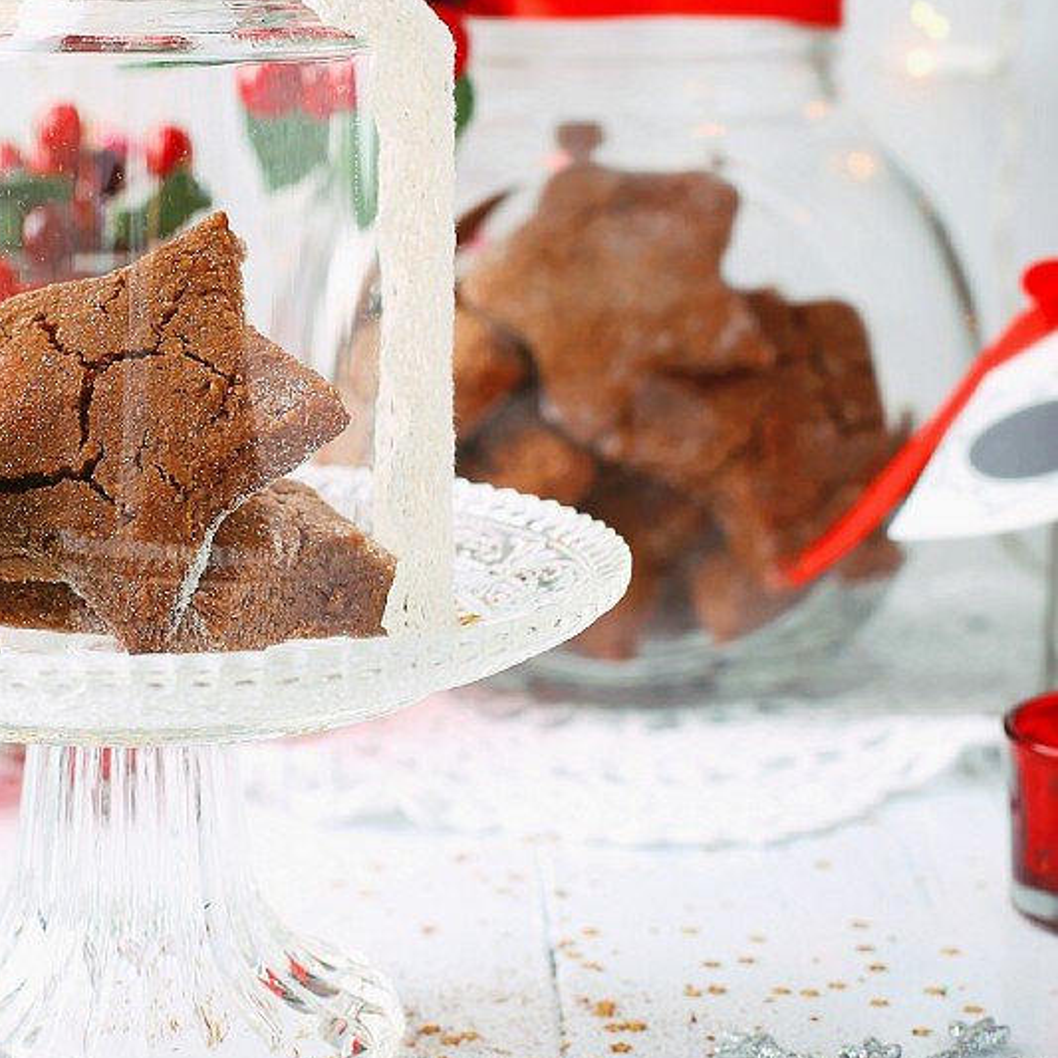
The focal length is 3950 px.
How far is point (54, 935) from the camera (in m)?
0.666
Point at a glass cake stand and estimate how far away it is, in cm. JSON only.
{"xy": [145, 828], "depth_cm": 66.4}
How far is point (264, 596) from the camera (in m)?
0.631
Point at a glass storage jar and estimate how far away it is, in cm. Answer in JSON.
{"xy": [685, 247], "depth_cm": 81.7}
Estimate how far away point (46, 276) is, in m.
0.650
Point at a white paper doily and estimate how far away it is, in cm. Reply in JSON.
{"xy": [701, 751], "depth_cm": 80.7}
